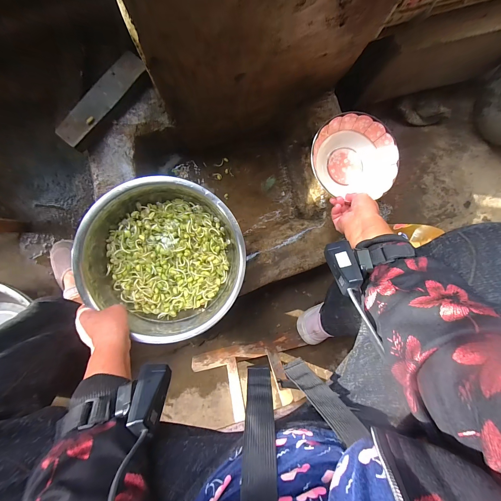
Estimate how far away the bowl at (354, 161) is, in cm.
48.4
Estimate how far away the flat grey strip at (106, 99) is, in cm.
44.8
